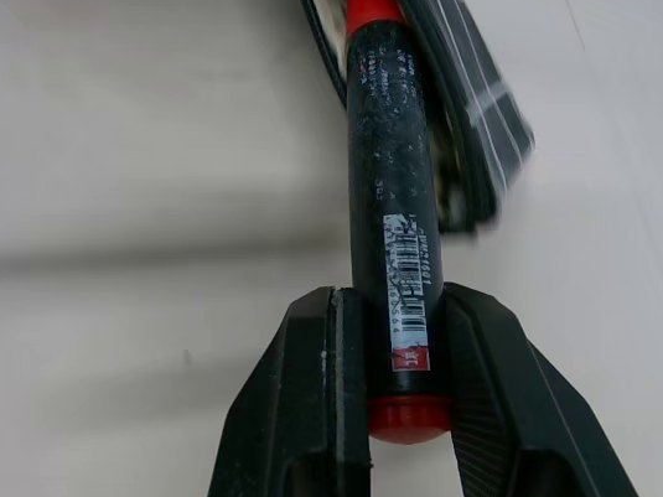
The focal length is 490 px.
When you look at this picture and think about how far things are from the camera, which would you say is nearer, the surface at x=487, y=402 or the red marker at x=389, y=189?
Of the surface at x=487, y=402 and the red marker at x=389, y=189, the shallower in depth is the surface at x=487, y=402.
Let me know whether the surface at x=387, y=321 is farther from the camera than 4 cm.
Yes.
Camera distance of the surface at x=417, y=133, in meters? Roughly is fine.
Relative to the camera, the surface at x=417, y=133 sits at a depth of 0.10 m.
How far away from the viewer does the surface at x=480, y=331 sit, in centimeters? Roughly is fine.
In camera coordinates, the surface at x=480, y=331 has a depth of 7 cm.
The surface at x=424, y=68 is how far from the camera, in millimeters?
The surface at x=424, y=68 has a depth from the camera of 115 mm.
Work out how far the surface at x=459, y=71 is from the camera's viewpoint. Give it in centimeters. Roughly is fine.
The estimated depth of the surface at x=459, y=71 from the camera is 12 cm.
